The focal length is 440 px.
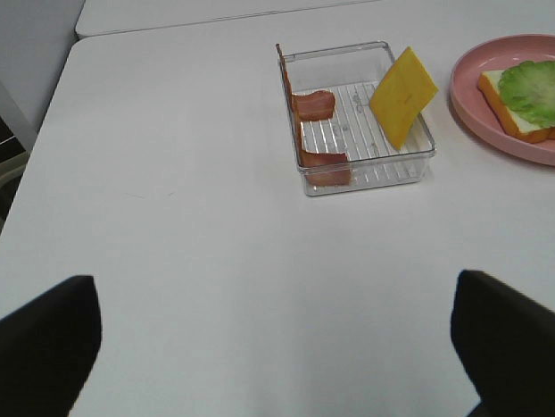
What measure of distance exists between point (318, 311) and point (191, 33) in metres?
0.488

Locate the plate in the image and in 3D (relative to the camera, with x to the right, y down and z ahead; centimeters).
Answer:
(465, 92), at (22.3, -13.8, 52.1)

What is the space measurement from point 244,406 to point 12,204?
33.7cm

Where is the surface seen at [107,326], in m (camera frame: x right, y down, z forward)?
(-0.147, 0.101, 0.388)

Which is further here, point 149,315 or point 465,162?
point 465,162

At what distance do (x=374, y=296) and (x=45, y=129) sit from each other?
1.473ft

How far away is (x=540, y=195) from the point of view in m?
0.433

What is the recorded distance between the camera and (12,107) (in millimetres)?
543

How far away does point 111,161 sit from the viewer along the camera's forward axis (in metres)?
0.511

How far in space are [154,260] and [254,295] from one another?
4.16 inches

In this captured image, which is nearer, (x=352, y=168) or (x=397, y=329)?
(x=397, y=329)

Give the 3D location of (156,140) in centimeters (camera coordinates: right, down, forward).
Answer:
(-14.6, -8.2, 52.7)

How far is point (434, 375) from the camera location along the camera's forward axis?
34.1 centimetres

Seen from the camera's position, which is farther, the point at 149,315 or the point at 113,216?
the point at 113,216

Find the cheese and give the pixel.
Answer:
[402, 95]

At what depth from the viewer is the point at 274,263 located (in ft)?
1.348

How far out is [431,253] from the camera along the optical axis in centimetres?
40.4

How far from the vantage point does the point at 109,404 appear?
1.142ft

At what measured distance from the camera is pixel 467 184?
17.63 inches
